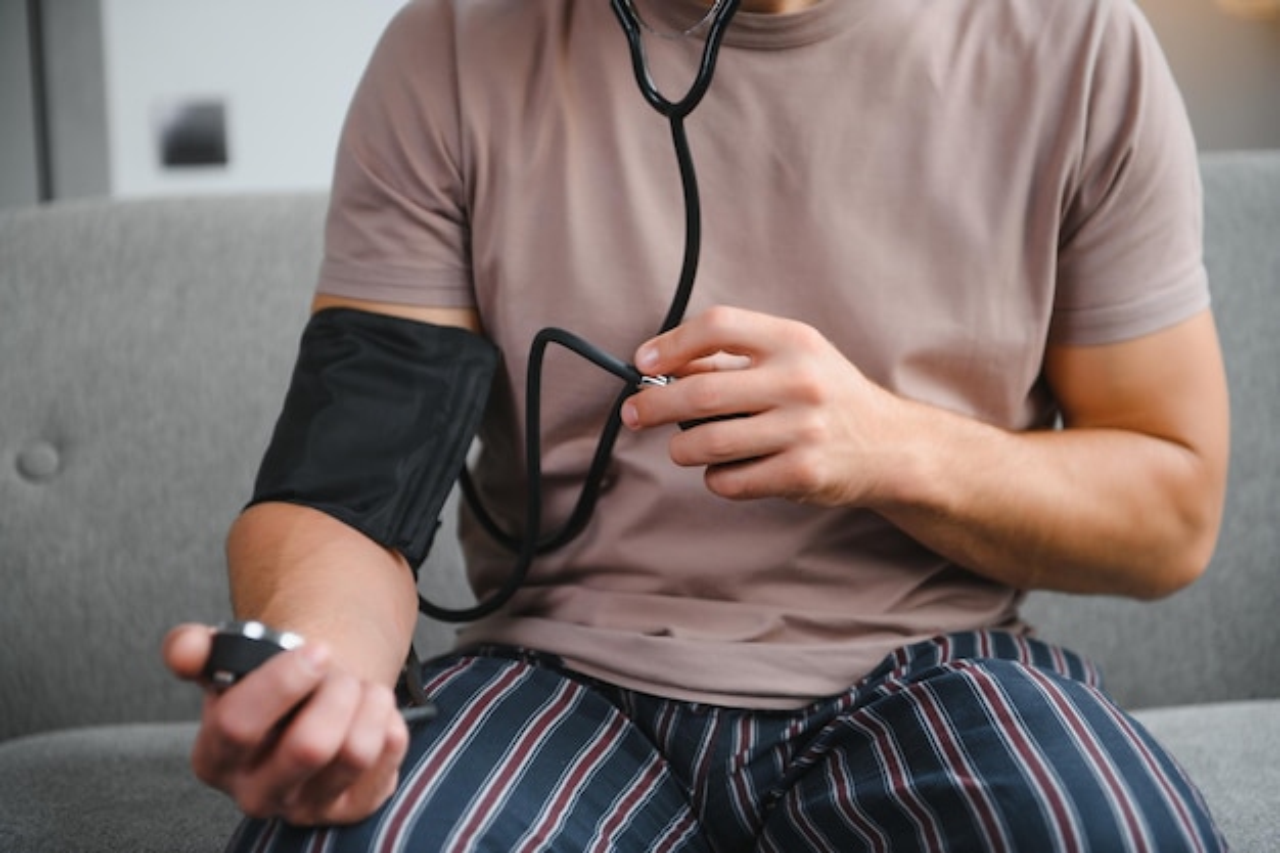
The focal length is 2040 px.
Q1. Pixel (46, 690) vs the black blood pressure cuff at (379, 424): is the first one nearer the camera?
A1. no

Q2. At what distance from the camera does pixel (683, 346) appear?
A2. 118cm

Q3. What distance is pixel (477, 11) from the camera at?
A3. 138cm

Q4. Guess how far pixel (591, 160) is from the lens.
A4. 135cm

